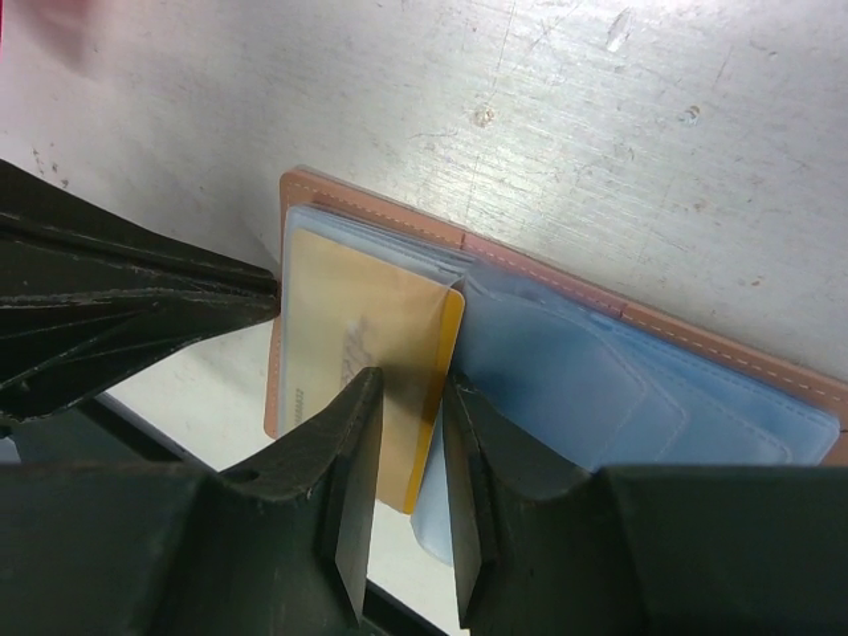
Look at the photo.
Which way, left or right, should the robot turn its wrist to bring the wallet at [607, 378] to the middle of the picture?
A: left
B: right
B
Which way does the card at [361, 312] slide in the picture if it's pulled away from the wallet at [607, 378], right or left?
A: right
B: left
B
